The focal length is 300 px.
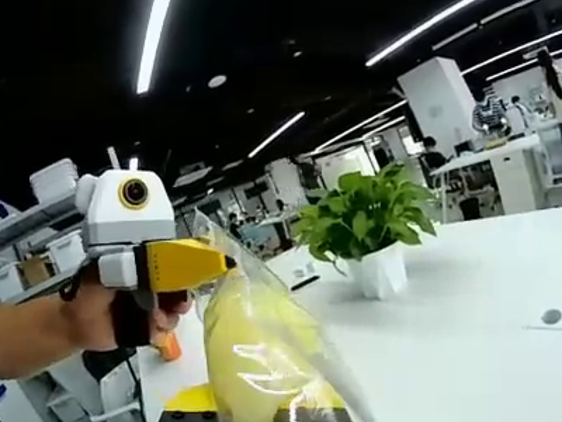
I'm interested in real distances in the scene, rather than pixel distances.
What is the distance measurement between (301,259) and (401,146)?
4.611m

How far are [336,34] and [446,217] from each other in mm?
2723

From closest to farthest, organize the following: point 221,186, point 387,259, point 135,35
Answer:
point 387,259, point 135,35, point 221,186

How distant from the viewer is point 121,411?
840mm

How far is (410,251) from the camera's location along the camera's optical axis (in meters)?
0.934

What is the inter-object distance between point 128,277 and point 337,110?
5.833m

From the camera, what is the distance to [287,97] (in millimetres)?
4595

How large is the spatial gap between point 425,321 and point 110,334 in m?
0.540

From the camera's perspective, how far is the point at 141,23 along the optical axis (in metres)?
1.826

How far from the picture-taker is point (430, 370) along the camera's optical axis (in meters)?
0.366

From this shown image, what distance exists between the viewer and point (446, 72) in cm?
414.1

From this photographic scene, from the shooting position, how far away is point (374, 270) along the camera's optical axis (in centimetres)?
67.9

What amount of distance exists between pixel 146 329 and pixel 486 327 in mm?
510

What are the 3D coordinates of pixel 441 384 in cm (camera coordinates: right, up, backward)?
(23.9, -23.6, -32.5)

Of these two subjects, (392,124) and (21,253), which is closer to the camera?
(21,253)

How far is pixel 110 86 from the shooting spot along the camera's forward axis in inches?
95.08

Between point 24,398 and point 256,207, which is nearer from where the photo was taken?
point 24,398

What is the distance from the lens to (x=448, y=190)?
11.820 ft

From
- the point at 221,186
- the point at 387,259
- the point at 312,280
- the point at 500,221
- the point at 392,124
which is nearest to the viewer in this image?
the point at 387,259

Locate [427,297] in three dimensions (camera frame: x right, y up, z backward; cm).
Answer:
(33.7, -18.4, -59.2)

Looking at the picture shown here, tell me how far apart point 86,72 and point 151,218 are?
271.6cm

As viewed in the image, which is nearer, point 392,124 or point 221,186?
point 392,124

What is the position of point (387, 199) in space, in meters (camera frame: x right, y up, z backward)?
(0.242, 0.032, -0.647)
